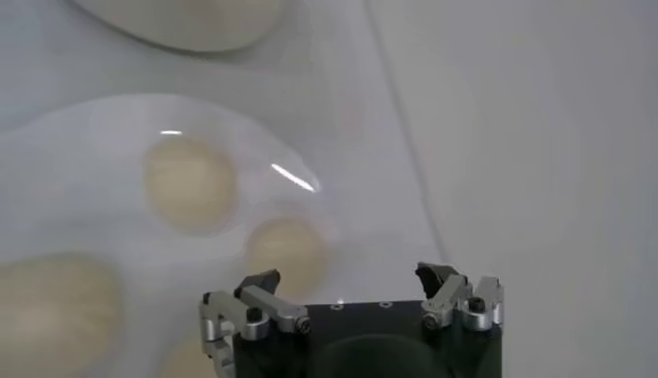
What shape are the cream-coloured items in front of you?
Round
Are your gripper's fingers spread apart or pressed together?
Spread apart
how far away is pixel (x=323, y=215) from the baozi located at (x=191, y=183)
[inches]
I'd say 6.0 inches.
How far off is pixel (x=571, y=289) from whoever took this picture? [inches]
15.7 inches.
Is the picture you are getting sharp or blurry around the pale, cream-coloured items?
Blurry
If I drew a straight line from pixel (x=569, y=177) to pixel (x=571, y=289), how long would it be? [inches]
Looks like 5.2 inches.
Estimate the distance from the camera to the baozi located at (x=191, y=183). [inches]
12.6 inches.
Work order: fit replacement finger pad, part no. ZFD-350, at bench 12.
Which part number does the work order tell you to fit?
ZFD-350
